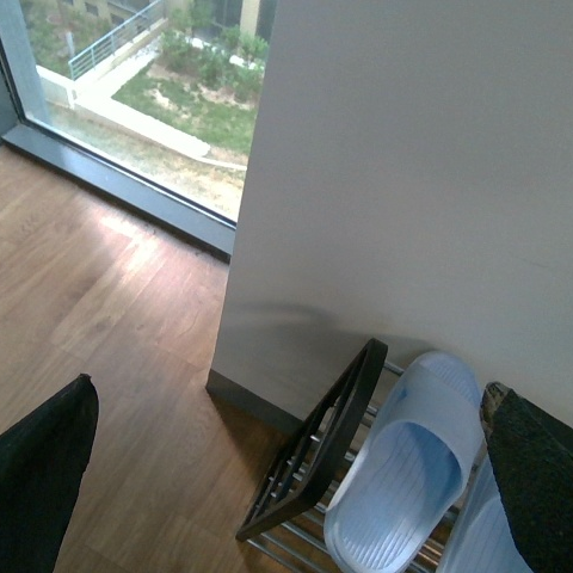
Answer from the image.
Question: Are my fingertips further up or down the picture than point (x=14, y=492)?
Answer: The fingertips are further up in the picture.

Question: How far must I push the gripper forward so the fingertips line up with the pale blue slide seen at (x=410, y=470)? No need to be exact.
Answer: Close to 22 cm.

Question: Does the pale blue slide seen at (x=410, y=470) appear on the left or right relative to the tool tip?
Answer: Right for the pale blue slide seen at (x=410, y=470).

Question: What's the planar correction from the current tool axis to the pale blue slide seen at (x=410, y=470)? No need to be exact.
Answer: You'd move 14 cm right and 29 cm down.

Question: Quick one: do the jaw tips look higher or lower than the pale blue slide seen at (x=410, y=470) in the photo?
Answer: In the photo, the jaw tips appear higher than the pale blue slide seen at (x=410, y=470).

